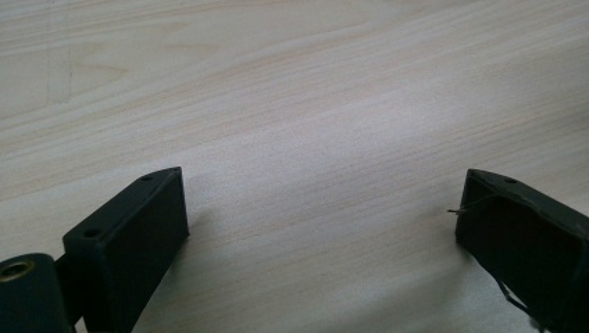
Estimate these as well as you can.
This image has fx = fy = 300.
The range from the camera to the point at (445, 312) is 9.2 centimetres.
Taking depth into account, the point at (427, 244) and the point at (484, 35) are 10.9 centimetres apart.
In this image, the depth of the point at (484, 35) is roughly 14.3 centimetres.
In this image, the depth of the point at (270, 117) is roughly 12.3 centimetres.
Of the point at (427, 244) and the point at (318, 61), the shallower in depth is the point at (427, 244).
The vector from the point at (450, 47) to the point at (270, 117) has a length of 9.2 centimetres.
